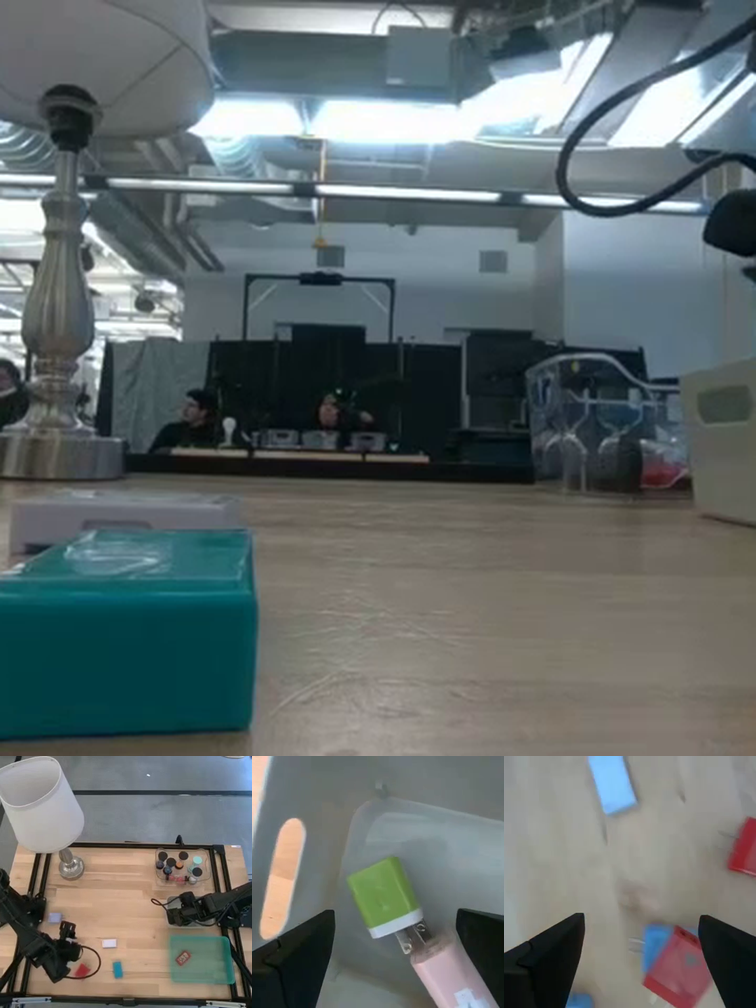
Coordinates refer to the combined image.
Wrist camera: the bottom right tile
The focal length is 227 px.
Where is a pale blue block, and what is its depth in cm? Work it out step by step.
Position in the image: (612, 784)
Edges: (596, 787), (629, 777)
Size in the image = √((629 - 596)² + (787 - 777)²) = 34 px
Physical size ≈ 3.5 cm
Depth = focal length × physical size / size in the image = 227 × 3.5 / 34 = 23.4 cm
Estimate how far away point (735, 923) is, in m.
0.218
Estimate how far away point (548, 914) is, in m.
0.280
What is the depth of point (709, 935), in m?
0.095
